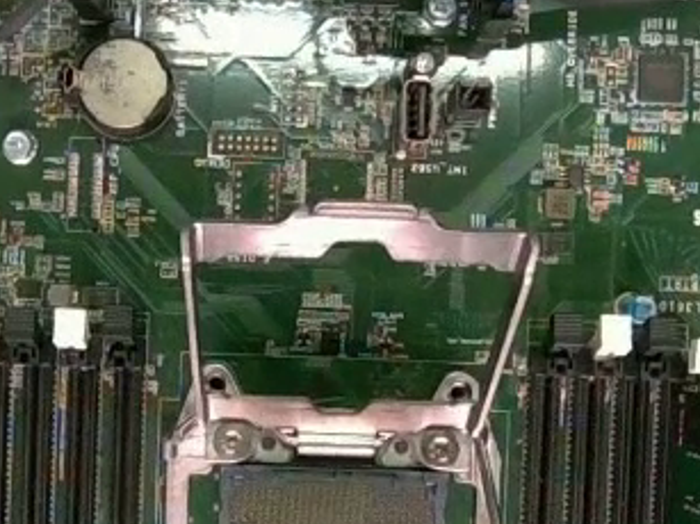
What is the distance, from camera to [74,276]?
205 mm

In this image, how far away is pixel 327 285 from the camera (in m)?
0.21

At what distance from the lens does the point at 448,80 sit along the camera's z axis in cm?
21.5

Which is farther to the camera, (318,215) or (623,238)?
(623,238)

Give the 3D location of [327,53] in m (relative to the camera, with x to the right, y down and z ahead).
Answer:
(-0.006, -0.048, 0.214)

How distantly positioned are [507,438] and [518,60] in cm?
8.8

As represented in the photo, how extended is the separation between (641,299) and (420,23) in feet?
0.27

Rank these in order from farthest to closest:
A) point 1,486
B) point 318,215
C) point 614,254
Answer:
point 614,254 → point 1,486 → point 318,215

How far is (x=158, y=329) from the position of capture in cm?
20.6

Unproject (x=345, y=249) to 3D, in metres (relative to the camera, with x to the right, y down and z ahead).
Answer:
(-0.001, -0.003, 0.210)

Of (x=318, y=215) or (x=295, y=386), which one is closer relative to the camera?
(x=318, y=215)

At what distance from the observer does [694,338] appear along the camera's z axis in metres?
0.20

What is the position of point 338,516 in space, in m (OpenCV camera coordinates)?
(-0.003, 0.058, 0.201)

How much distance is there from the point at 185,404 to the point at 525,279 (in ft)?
0.28

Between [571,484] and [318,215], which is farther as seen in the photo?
[571,484]

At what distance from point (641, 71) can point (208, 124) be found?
0.10 metres

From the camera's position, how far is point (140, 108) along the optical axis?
203 mm

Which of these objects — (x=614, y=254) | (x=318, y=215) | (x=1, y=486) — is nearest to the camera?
(x=318, y=215)

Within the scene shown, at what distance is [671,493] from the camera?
20.5 cm

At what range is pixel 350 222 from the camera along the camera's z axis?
0.15 m

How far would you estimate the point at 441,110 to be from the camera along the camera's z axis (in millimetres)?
214

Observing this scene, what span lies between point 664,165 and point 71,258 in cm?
13.9
